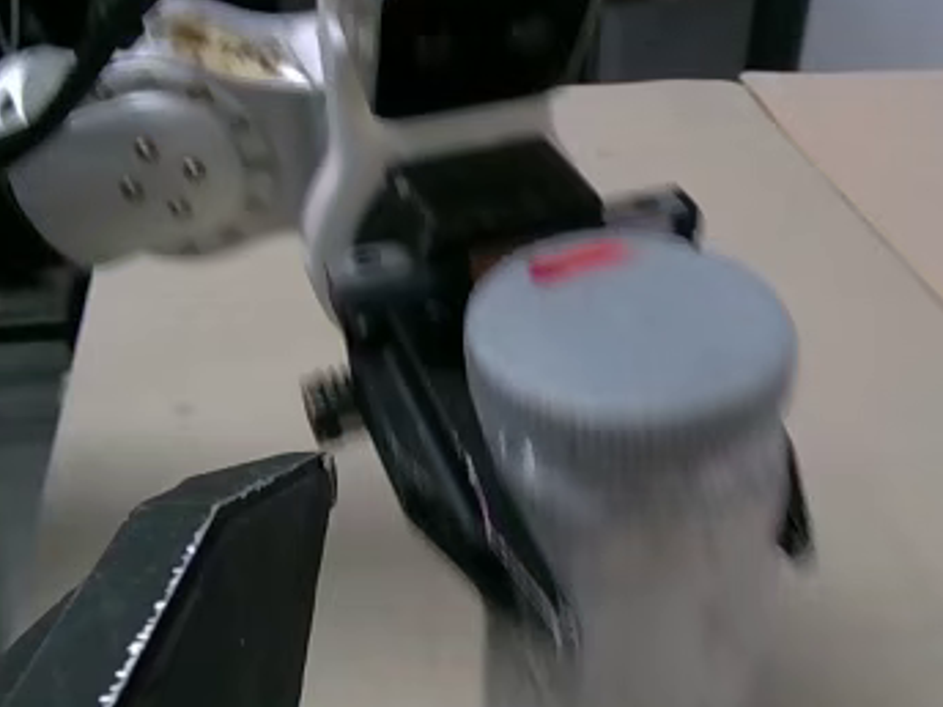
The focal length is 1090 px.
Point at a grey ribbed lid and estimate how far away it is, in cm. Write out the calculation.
Position in the image: (615, 343)
Edge pixels: (467, 343), (793, 343)
Apparent span = 793 - 467 = 326 px
Physical span ~ 4.9 cm
Distance from the camera = focal length * physical span / apparent span = 1090 * 4.9 / 326 = 16.4 cm
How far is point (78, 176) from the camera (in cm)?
28.0
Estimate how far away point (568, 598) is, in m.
0.169
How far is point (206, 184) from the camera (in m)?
0.284
